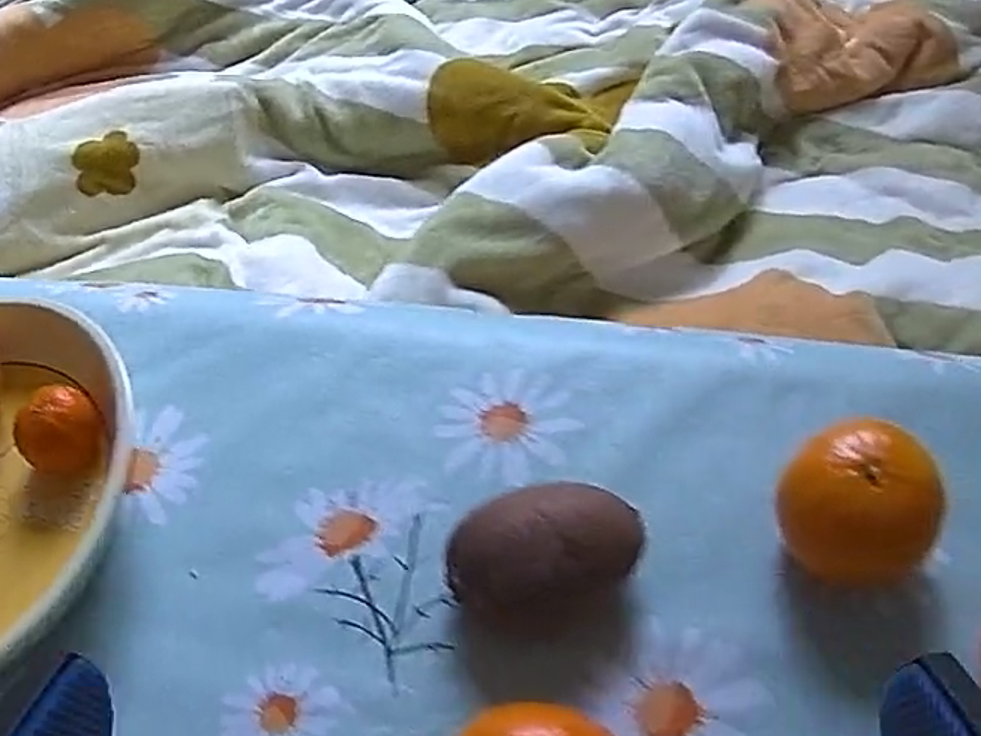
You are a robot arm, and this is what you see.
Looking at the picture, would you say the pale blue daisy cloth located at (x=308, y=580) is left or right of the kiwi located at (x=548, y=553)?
Left
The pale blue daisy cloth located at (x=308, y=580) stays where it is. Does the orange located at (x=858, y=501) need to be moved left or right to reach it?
Left
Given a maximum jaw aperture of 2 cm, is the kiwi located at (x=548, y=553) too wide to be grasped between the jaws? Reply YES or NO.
YES
